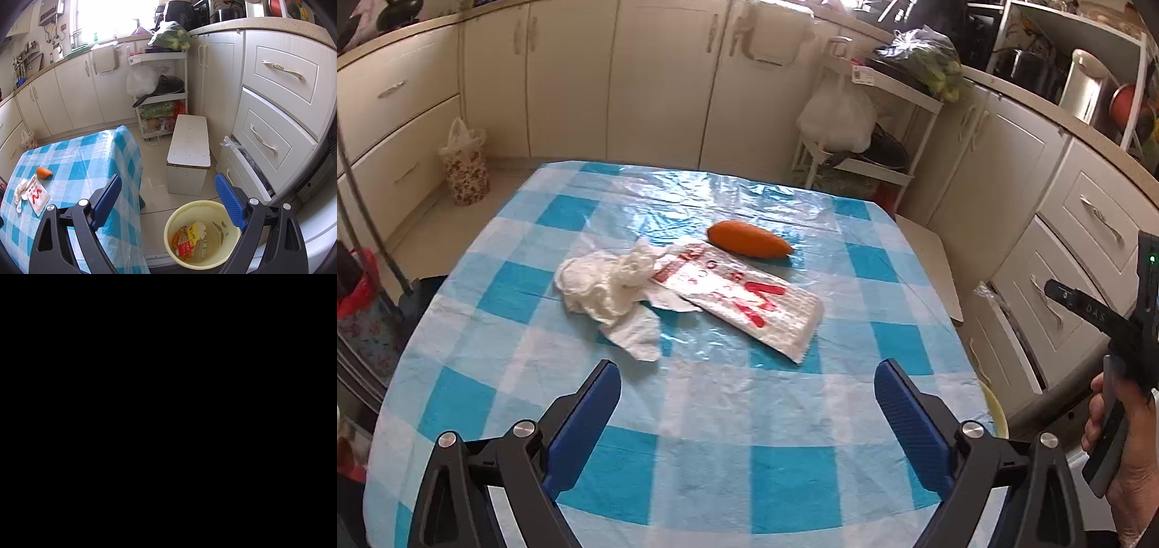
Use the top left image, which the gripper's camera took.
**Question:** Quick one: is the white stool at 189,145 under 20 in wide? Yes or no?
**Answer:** Yes

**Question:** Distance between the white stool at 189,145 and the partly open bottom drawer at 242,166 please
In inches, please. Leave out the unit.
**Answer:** 9.4

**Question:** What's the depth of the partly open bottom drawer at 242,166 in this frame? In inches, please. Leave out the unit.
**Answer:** 16.4

